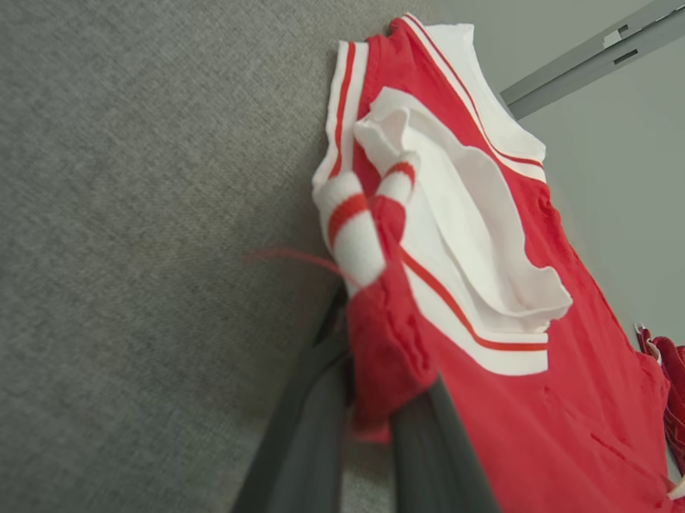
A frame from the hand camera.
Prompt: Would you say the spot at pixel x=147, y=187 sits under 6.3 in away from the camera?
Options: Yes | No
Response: Yes

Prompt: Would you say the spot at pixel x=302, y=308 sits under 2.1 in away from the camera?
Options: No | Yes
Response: No

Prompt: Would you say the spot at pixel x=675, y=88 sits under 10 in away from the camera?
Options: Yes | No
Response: No

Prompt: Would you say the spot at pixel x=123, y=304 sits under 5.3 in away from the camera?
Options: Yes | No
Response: Yes

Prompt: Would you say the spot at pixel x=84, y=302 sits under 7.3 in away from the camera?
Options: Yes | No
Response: Yes

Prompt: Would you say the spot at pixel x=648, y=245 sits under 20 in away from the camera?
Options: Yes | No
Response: No

